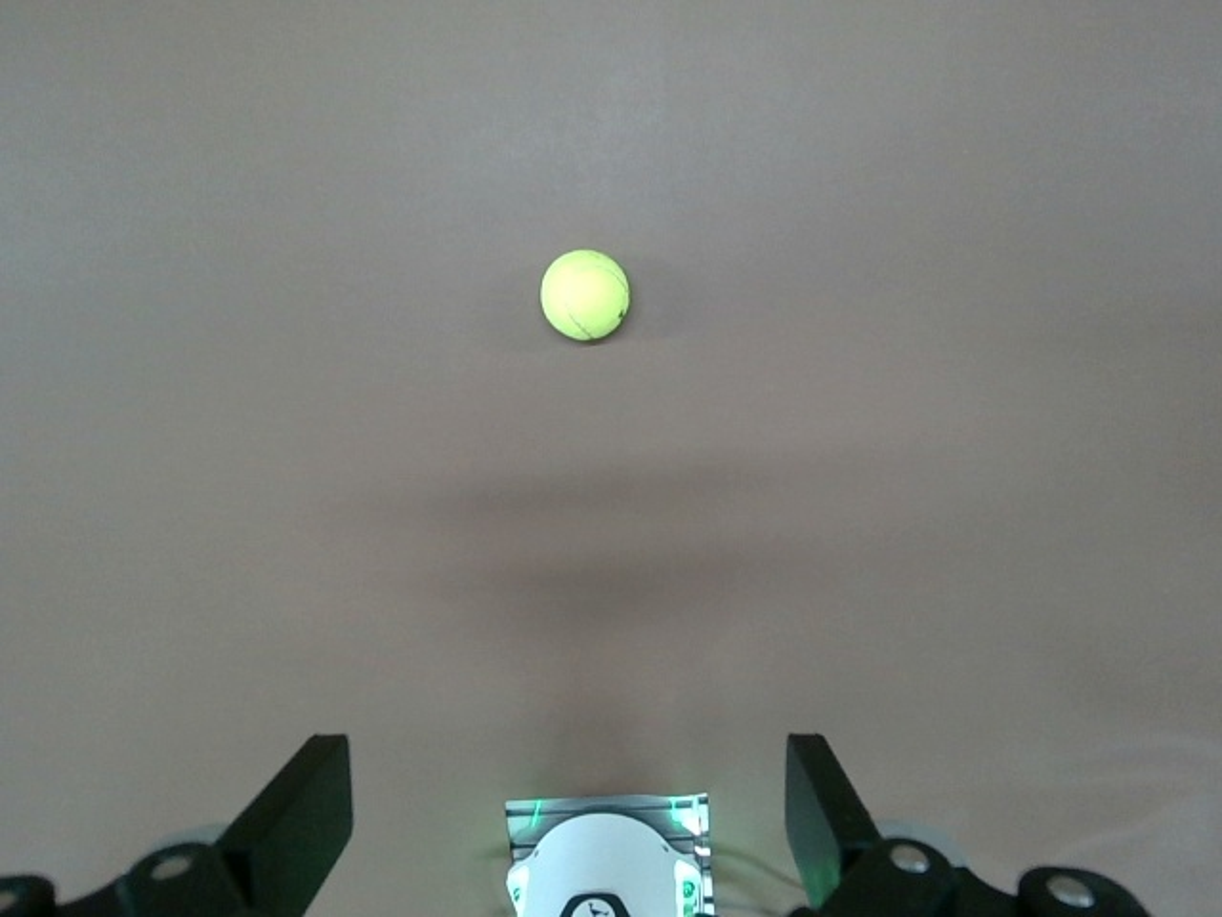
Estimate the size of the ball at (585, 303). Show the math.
Real size ≈ 6.5 cm
Edge pixels: (585, 251), (585, 341)
Apparent size = 341 - 251 = 90 px
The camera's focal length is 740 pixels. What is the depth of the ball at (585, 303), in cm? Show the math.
Distance = focal length × real size / apparent size = 740 × 6.5 / 90 = 53.4 cm
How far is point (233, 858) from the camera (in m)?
0.11
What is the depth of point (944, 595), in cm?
64.3
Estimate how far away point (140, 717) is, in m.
0.69
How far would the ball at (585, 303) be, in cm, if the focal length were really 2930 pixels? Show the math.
Distance = focal length × real size / apparent size = 2930 × 6.5 / 90 = 211.6 cm
